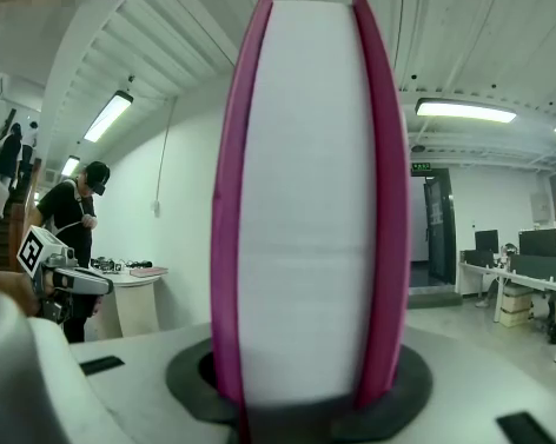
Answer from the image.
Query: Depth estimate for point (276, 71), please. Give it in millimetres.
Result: approximately 61 mm
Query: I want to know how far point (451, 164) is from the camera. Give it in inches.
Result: approximately 102.0 in
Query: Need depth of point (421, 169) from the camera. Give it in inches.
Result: approximately 94.4 in
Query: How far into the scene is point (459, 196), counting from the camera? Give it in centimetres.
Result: approximately 249.4 cm
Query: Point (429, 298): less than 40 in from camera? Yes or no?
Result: no
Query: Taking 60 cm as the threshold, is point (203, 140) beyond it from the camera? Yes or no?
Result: yes
